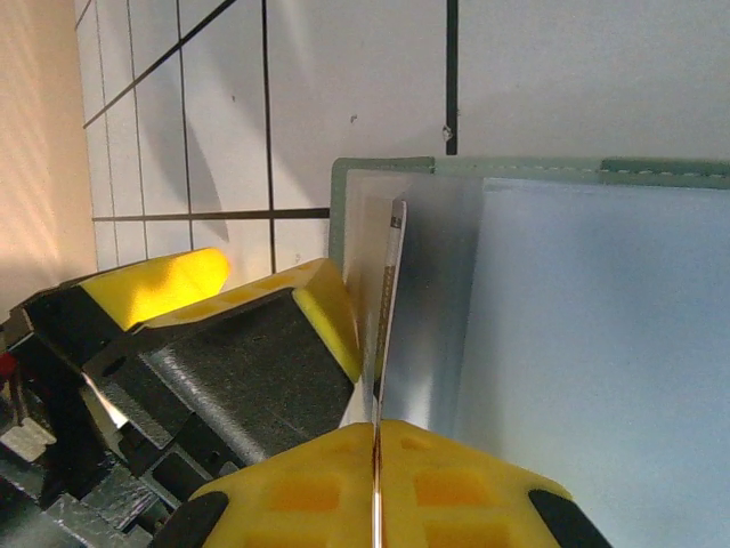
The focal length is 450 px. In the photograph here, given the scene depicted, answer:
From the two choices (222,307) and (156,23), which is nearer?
(222,307)

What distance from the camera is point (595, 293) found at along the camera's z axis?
0.317ft

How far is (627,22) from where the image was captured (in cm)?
8.7

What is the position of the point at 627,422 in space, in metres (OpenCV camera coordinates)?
(0.055, 0.030, 0.092)

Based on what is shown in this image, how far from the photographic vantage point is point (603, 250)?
0.312 ft

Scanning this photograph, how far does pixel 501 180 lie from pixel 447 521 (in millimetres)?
81

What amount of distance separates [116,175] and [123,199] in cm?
2.7

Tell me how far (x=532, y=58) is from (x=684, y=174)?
0.04m

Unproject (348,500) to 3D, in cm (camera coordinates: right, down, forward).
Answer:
(-0.2, 3.1, 6.2)

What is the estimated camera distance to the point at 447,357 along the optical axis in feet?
0.42

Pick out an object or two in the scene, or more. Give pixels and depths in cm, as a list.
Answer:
- card holder (570, 343): 10.1 cm

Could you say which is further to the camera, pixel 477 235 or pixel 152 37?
pixel 152 37

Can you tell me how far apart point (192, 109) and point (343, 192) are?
149 millimetres

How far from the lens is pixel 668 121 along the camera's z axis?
0.08m

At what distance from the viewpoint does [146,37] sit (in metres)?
0.30

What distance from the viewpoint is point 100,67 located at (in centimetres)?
41.0

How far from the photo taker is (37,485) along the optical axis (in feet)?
0.34

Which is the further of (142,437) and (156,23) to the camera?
(156,23)
